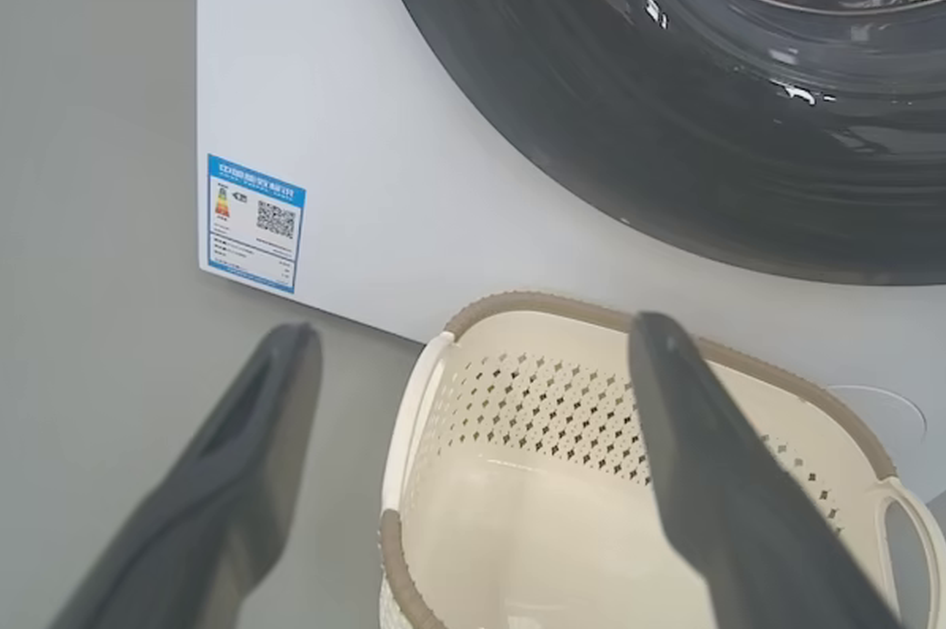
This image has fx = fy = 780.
The camera sees the blue label sticker @ (x=253, y=201) at a depth of 48.3 centimeters.
From the image, the width of the blue label sticker @ (x=253, y=201) is estimated at 6.3 centimeters.
Between the washing machine @ (x=831, y=0) and the basket @ (x=541, y=601), the one lying at greater depth is the basket.
